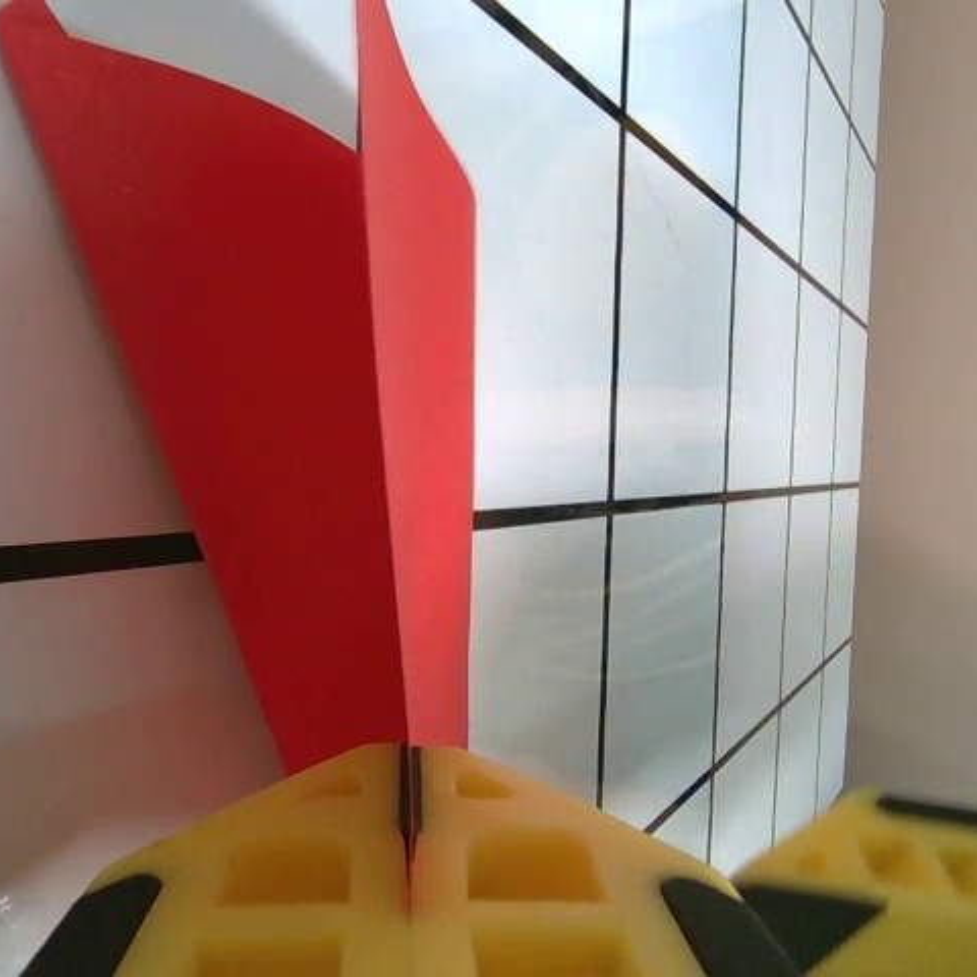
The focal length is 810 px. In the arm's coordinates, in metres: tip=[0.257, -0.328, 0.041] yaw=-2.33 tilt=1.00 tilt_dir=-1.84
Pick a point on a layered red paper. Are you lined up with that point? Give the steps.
Layered red paper: pixel (283, 275)
Where the gripper would land if it went straight down: (228, 730)
Gap right in the image ≈ 0.003 m
Gap up in the image ≈ 0.062 m
Image right, in the arm's axes = (cos(yaw), sin(yaw)) = (cos(-2.33), sin(-2.33)) = (-0.688, -0.725)
Image up, in the arm's axes = (-sin(yaw), cos(yaw)) = (0.725, -0.688)
Move = gap right · image right + gap up · image up = 0.003 · (-0.688, -0.725) + 0.062 · (0.725, -0.688) = (0.043, -0.045) m
Target = tip + move = (0.257, -0.328) + (0.043, -0.045) = (0.300, -0.373) m
Length of the move = √(0.043² + (-0.045)²) = 0.062 m
Lined up (within 0.02 m)? 0.062 ≥ 0.02, so no
